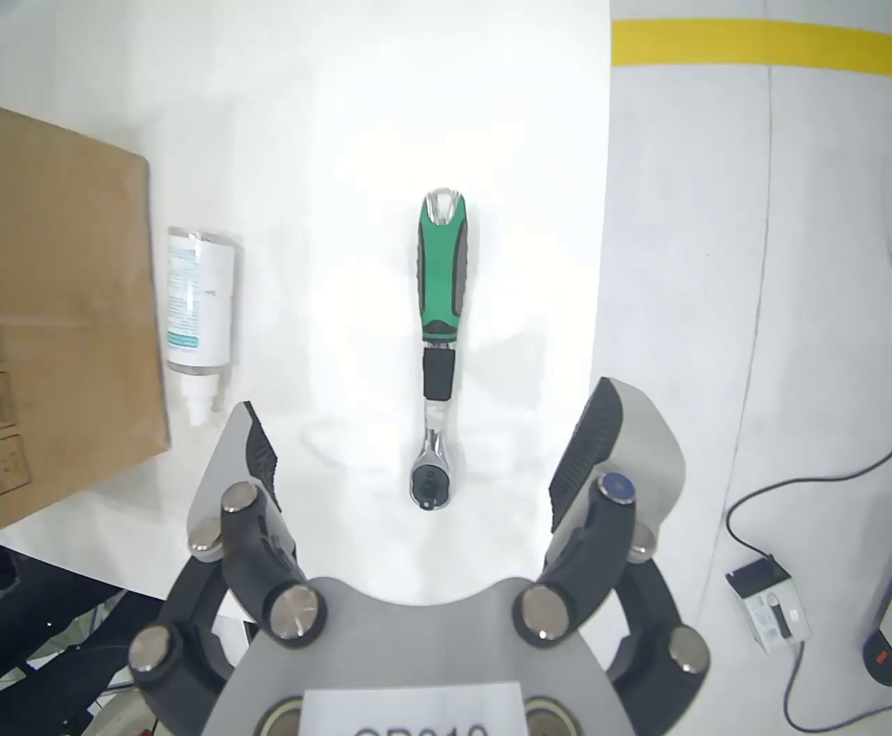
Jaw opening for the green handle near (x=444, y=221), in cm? roughly 2.8 cm
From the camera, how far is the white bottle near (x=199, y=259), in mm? roughly 211 mm
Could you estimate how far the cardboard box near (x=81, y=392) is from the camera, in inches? roughly 8.2 in
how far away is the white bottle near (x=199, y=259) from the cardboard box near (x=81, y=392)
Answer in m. roughly 0.119 m
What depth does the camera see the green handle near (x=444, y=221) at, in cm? roughly 18.8 cm
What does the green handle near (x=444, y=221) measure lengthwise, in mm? roughly 88 mm
